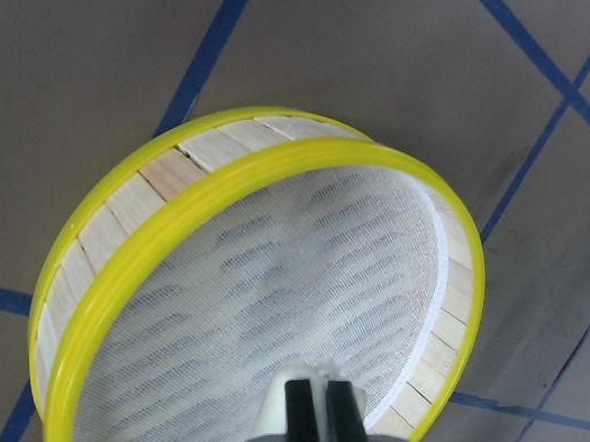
what depth is the surface at (x=577, y=53) at
Report lengths in cm.
Answer:
34.8
I need the actual distance from the surface at (x=548, y=26) to the surface at (x=577, y=53), not the on-screen one. Report lengths in cm.
Answer:
3.9
what depth is the surface at (x=566, y=9) at
Report lengths in cm.
Answer:
32.7
i need the depth for the surface at (x=564, y=233)
Report lengths in cm.
Answer:
42.7
ok so the surface at (x=437, y=357) and the surface at (x=298, y=25), which one is further away from the camera in this shot
Answer:
surface at (x=437, y=357)
How far away from the viewer does the surface at (x=548, y=26) sit in cm?
Answer:
32.4
